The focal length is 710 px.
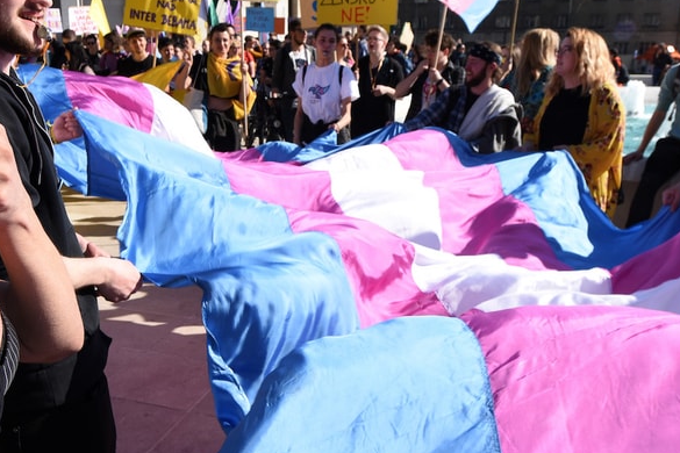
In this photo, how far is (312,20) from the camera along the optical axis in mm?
21336

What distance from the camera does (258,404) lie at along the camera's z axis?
1.53 m

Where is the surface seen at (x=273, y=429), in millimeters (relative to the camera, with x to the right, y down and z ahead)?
(-142, 425, 1468)

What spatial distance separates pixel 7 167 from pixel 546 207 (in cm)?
336

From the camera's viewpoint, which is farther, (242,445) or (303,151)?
(303,151)

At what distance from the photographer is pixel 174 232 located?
2.79 meters

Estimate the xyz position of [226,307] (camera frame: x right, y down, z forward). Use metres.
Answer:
(-0.36, 0.26, 2.21)

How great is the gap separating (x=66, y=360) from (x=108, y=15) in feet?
87.2

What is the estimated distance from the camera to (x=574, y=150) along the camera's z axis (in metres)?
4.92

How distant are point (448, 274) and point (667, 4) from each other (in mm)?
59955

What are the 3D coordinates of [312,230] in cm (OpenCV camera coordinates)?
(-12, 2, 293)

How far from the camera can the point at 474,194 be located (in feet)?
13.7

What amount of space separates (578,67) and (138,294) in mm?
3328

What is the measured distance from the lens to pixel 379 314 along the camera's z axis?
266 cm

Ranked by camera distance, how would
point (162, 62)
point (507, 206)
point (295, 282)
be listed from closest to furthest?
1. point (295, 282)
2. point (507, 206)
3. point (162, 62)

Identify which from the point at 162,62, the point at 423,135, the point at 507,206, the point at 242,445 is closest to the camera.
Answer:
the point at 242,445

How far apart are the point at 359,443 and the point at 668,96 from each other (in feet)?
16.0

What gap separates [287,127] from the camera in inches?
389

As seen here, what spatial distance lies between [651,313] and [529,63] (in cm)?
414

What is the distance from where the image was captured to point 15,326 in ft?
3.96

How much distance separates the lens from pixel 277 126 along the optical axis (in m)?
10.4

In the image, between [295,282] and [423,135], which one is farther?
[423,135]

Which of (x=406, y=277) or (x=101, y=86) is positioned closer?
(x=406, y=277)
